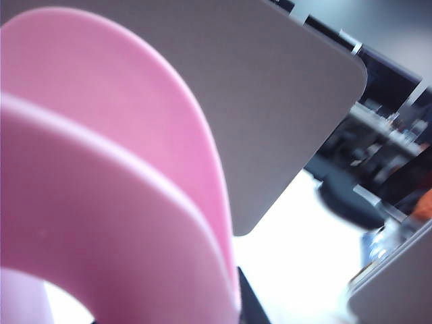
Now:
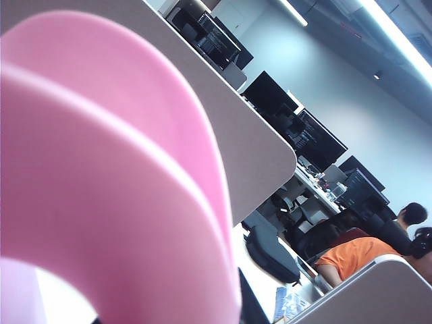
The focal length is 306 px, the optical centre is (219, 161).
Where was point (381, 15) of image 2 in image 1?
out of view
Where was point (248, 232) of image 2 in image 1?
[320, 182]
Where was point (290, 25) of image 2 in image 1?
out of view
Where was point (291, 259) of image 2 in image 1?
[372, 207]
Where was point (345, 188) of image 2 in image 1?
[426, 124]
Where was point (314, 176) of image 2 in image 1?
[387, 118]
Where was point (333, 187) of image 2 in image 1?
[411, 125]
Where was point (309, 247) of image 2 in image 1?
[392, 193]
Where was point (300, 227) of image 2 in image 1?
[377, 175]
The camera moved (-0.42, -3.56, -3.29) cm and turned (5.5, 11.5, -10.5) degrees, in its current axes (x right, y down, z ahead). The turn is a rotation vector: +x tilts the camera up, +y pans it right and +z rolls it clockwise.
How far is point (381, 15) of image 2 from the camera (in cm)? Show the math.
In image 1: out of view, so can't triangulate
Depth ≈ 361.0 cm
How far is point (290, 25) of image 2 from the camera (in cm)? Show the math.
In image 1: out of view, so can't triangulate
Depth ≈ 493.3 cm
